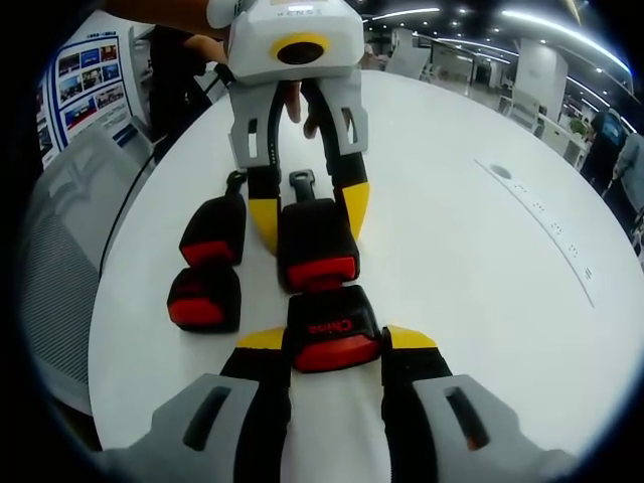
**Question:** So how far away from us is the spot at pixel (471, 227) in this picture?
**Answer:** The distance from the camera to the spot at pixel (471, 227) is 0.182 metres.

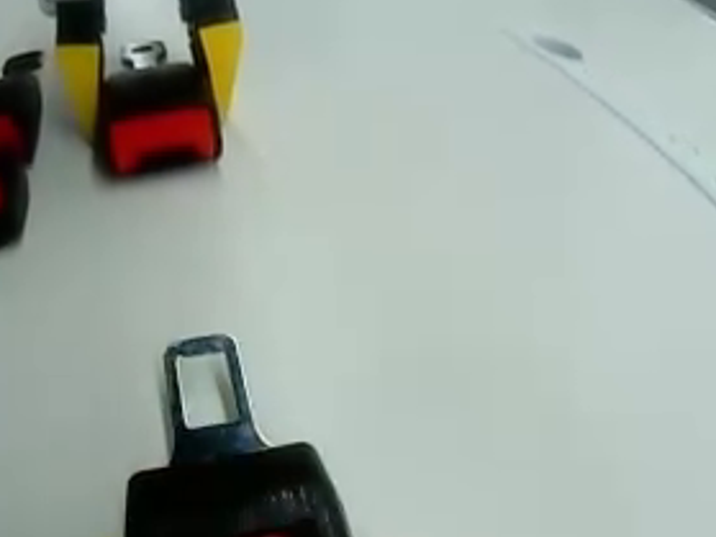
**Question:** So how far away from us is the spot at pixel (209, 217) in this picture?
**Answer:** The distance from the camera to the spot at pixel (209, 217) is 0.210 metres.

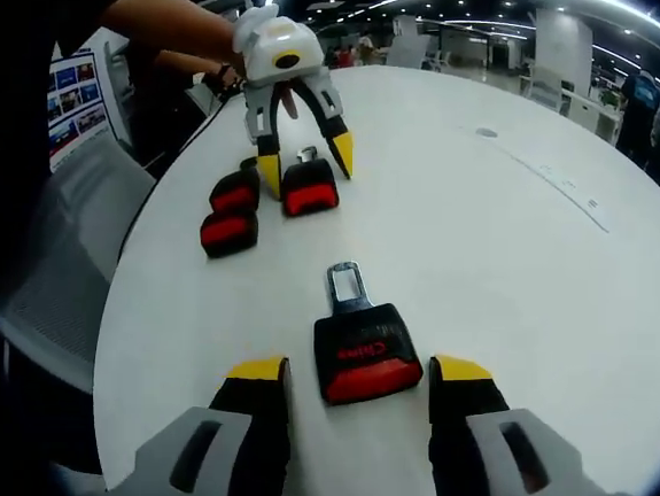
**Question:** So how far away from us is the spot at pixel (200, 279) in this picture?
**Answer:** The distance from the camera to the spot at pixel (200, 279) is 0.195 metres.

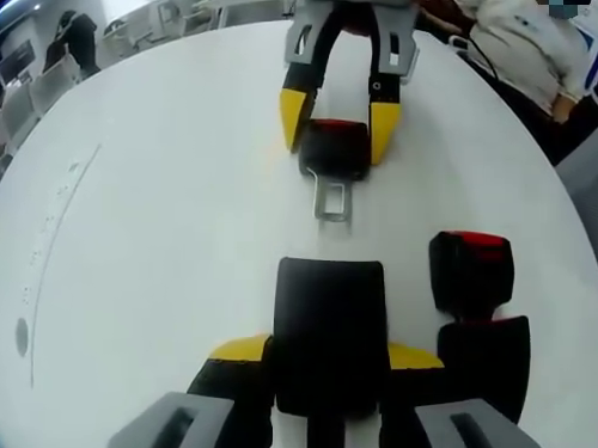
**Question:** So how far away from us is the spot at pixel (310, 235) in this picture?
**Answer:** The distance from the camera to the spot at pixel (310, 235) is 0.154 metres.

